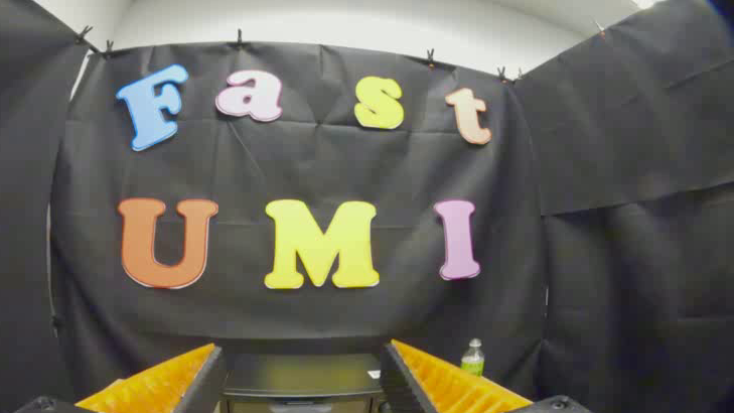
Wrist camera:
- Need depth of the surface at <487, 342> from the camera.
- Looks like 1.030 m.
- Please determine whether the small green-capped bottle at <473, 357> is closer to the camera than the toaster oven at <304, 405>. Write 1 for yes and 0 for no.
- 0
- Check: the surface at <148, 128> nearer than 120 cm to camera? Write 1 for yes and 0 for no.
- 1
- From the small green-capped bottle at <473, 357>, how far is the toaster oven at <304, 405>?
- They're about 0.468 m apart.
